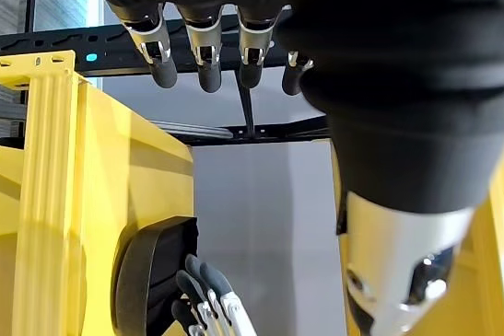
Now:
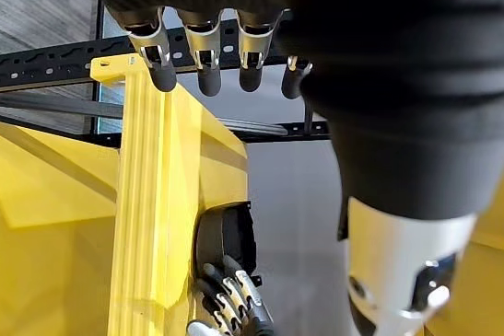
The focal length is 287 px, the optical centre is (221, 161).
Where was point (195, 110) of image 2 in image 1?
[121, 115]
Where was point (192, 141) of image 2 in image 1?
[117, 149]
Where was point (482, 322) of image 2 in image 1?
hidden
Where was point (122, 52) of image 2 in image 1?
[28, 52]
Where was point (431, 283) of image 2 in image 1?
on the gripper
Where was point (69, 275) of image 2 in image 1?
out of view
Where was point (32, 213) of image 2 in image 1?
out of view
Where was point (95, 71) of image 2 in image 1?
out of view
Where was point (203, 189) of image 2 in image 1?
[133, 201]
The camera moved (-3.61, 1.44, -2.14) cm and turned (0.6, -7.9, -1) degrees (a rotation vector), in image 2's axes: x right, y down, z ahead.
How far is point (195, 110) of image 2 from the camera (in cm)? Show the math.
In image 1: (121, 115)
Lens distortion: small
Without the rotation = (121, 115) rotated by (-0.6, 7.9, 1) degrees = (164, 118)
Shift in x = 164 - 195 = -31 px
Pixels from centre = 164 - 221 = -57 px
Depth = (focal length * move right - pixels from centre * move ahead) / shift = (287 * (-3.61) - (-57) * (-2.14)) / (-31) = (-1036.07 - 121.98) / (-31) = -1158.05 / (-31) = 37.4 cm
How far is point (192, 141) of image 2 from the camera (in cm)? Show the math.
In image 1: (117, 149)
Lens distortion: small
Without the rotation = (117, 149) rotated by (-0.6, 7.9, 1) degrees = (160, 151)
Shift in x = 160 - 192 = -32 px
Pixels from centre = 160 - 221 = -61 px
Depth = (focal length * move right - pixels from centre * move ahead) / shift = (287 * (-3.61) - (-61) * (-2.14)) / (-32) = (-1036.07 - 130.54) / (-32) = -1166.61 / (-32) = 36.5 cm
